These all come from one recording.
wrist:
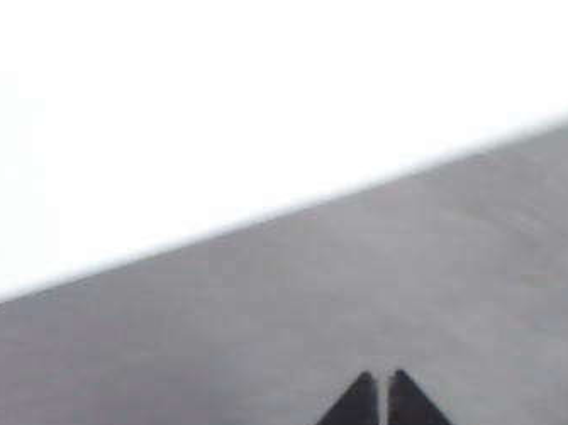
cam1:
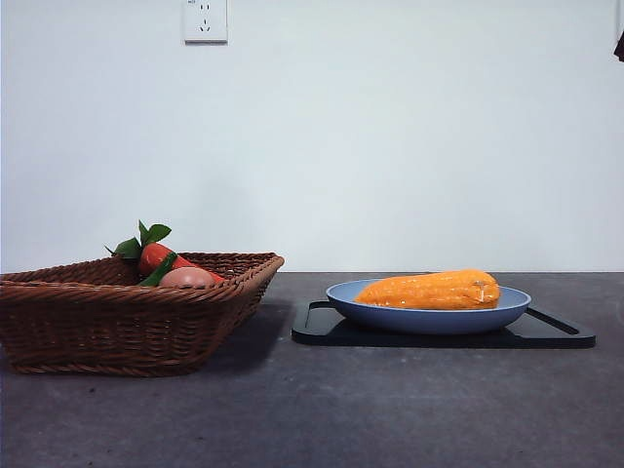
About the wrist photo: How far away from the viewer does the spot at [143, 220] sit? ~72.5 centimeters.
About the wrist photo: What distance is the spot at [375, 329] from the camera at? ~64.2 centimeters.
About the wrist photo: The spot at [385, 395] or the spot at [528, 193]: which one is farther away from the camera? The spot at [528, 193].
